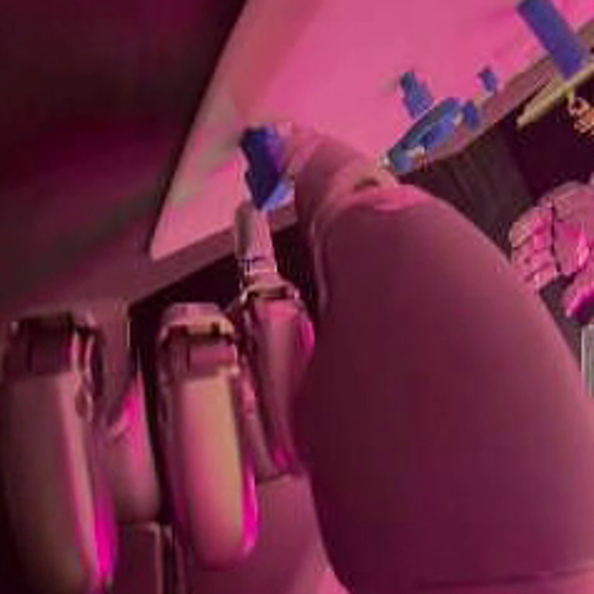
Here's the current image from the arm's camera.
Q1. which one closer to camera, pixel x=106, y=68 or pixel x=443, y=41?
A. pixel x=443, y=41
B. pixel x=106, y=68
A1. B

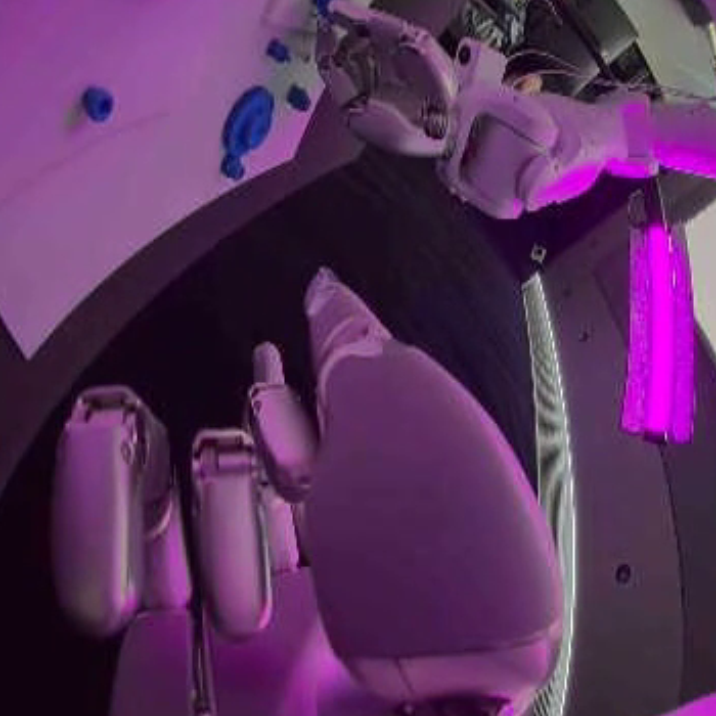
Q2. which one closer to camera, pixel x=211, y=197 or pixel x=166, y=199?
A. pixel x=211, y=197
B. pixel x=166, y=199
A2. B

